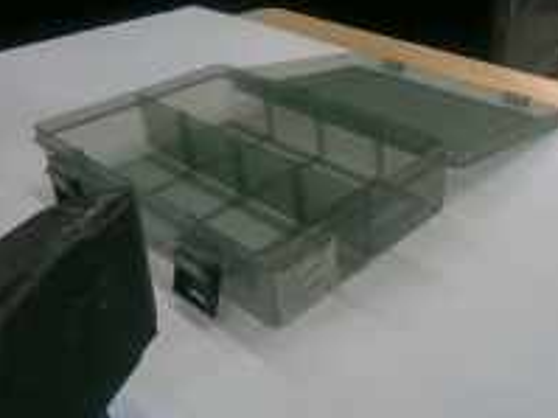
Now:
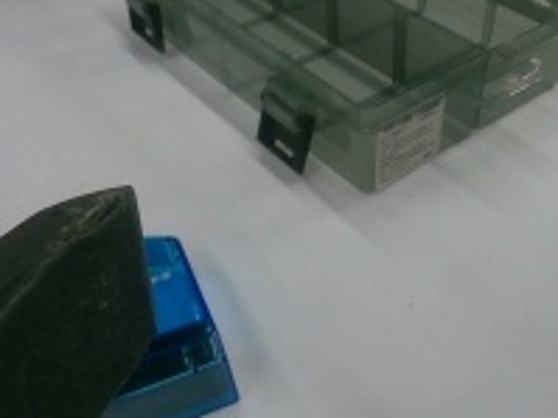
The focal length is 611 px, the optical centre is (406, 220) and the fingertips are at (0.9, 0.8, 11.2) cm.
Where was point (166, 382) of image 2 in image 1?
out of view
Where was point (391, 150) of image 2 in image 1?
[290, 287]
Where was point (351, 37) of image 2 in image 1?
[258, 187]
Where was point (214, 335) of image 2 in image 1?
out of view
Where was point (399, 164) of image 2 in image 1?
[301, 298]
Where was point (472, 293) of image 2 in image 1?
[371, 407]
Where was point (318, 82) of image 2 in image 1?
[219, 237]
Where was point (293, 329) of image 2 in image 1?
out of view
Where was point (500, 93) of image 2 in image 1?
[388, 224]
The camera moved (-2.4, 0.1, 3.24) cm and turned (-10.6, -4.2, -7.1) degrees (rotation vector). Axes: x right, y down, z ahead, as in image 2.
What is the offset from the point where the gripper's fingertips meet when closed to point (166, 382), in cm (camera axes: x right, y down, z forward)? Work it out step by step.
Same point in image 1: out of view, so can't triangulate
Depth by eye ≈ 15.5 cm
Right of the camera = (x − centre x) × depth ÷ focal length = (166 − 406) × 15.5 ÷ 611 = -6.1 cm
Down from the camera = (y − centre y) × depth ÷ focal length = (382 − 220) × 15.5 ÷ 611 = 4.1 cm
From the fingertips = (right, down, depth) − fingertips = (-6.1, 4.1, 15.5) − (0.9, 0.8, 11.2) = (-7.0, 3.3, 4.3) cm
Between the fingers? no
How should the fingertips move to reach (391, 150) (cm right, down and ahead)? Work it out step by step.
Same point in image 1: (290, 287)
Lens distortion: small
Corrected for the turn = (290, 287) rotated by (10.6, 4.2, 7.1) degrees = (336, 162)
Parallax in x = 336 − 391 = -55 px
Pixels from centre = 336 − 406 = -70 px
Depth = (focal length × move right − pixels from centre × move ahead) ÷ parallax = (611 × (-2.4) − (-70) × 3.24) ÷ (-55) = (-1466.4 − (-226.8)) ÷ (-55) = -1239.6 ÷ (-55) = 22.5 cm
Right of the camera = (x − centre x) × depth ÷ focal length = (391 − 406) × 22.5 ÷ 611 = -0.6 cm
Down from the camera = (y − centre y) × depth ÷ focal length = (150 − 220) × 22.5 ÷ 611 = -2.6 cm
From the fingertips = (right, down, depth) − fingertips = (-0.6, -2.6, 22.5) − (0.9, 0.8, 11.2) = (-1.5, -3.4, 11.3) cm
Between the fingers? no
